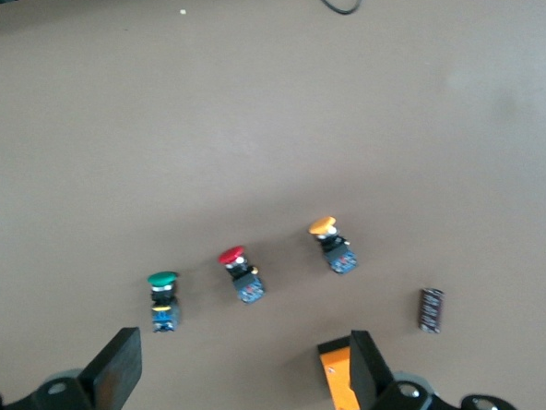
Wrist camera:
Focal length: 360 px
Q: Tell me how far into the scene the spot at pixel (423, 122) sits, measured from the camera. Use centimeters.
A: 52.0 cm
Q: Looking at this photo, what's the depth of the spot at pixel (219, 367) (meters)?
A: 0.540 m
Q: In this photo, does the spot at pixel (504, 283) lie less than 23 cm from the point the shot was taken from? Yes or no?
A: no
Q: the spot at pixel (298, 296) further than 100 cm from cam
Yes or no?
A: no
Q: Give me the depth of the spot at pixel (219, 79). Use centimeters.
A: 49.2 cm
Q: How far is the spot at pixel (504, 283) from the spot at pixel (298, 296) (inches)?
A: 13.0 in
